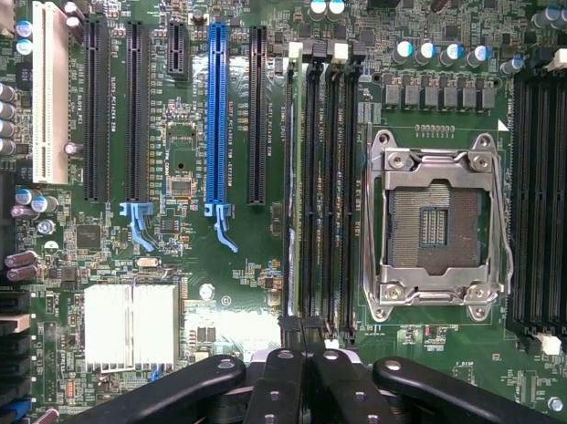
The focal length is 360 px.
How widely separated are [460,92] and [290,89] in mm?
91

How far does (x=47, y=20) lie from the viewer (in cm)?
17.2

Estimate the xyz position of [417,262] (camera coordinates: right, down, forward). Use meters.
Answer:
(0.072, 0.027, 0.192)

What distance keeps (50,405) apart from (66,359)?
0.026 metres

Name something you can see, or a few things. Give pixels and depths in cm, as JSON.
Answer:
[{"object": "open metal socket", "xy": [437, 225], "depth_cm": 19.3}, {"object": "ram", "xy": [293, 184], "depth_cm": 19.0}]

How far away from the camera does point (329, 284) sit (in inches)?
7.53

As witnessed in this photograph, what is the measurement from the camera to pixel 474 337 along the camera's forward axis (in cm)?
19.7

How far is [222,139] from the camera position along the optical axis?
185 millimetres

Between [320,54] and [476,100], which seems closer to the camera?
[320,54]

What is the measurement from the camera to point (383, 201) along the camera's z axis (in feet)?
0.627

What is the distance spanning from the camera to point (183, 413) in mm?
86

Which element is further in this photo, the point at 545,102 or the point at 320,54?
the point at 545,102

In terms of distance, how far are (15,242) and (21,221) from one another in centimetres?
1.1

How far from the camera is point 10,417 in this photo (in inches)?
6.95

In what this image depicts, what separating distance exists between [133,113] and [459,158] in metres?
0.173

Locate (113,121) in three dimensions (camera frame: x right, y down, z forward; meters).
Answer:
(-0.088, -0.047, 0.187)

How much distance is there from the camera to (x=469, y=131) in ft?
0.641
